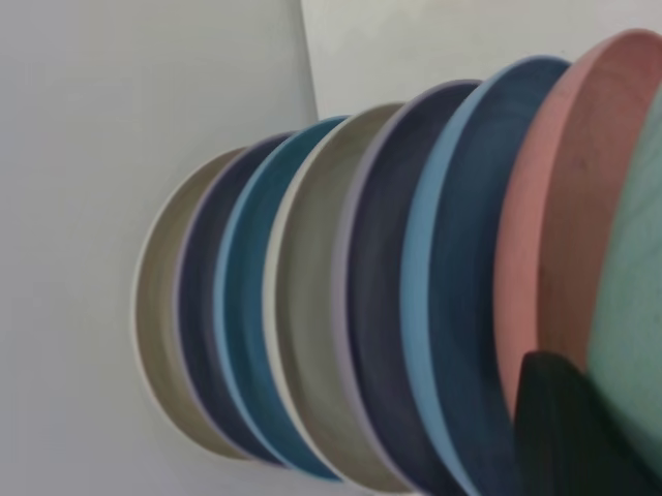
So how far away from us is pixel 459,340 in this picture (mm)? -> The photo places pixel 459,340 at a depth of 213 millimeters.
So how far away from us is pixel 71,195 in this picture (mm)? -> The z-distance from the camera to pixel 71,195 is 350 millimeters.
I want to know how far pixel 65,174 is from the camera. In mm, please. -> The camera sees pixel 65,174 at a depth of 349 millimeters.
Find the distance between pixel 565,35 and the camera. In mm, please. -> The camera's distance to pixel 565,35 comes out to 367 millimeters.
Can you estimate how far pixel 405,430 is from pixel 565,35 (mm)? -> As the crow flies, pixel 565,35 to pixel 405,430 is 253 millimeters.
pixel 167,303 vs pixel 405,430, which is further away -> Of the pair pixel 167,303 and pixel 405,430, the one farther out is pixel 167,303.
